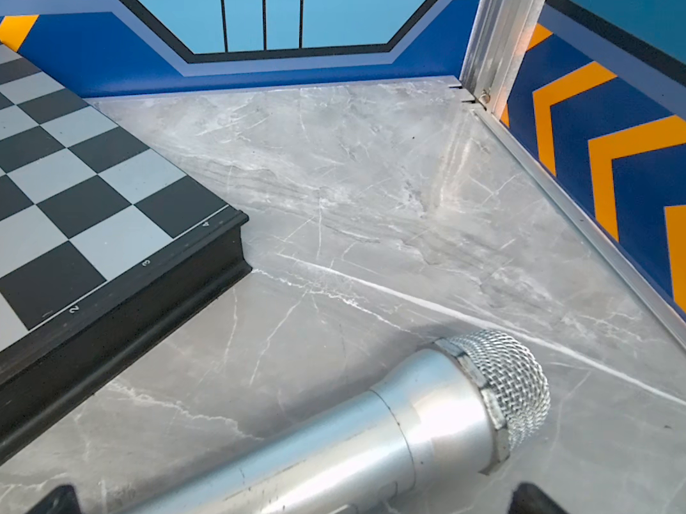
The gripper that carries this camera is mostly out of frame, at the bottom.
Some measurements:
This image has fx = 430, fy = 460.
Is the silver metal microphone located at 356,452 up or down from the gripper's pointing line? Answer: down
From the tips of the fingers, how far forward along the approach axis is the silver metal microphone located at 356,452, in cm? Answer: 4.3 cm
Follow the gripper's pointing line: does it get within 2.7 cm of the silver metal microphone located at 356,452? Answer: nope
